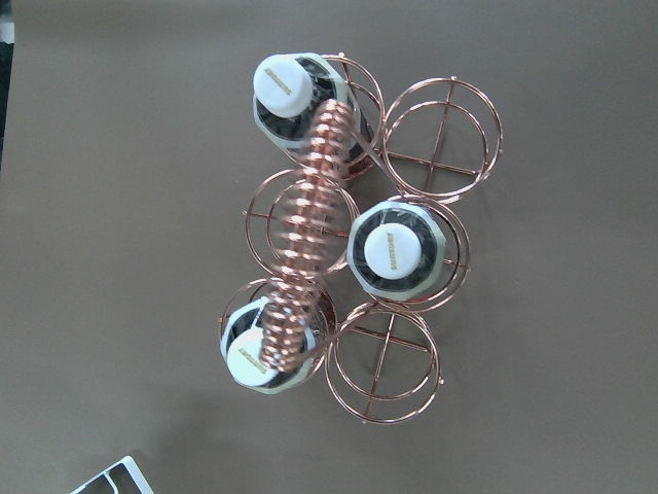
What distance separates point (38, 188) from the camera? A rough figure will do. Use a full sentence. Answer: Seen from the camera, point (38, 188) lies at a depth of 50 cm.
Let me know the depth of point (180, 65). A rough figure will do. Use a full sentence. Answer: The photo places point (180, 65) at a depth of 48 cm.
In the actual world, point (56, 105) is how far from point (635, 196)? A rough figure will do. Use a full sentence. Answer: Going straight from point (56, 105) to point (635, 196) covers 57 cm.
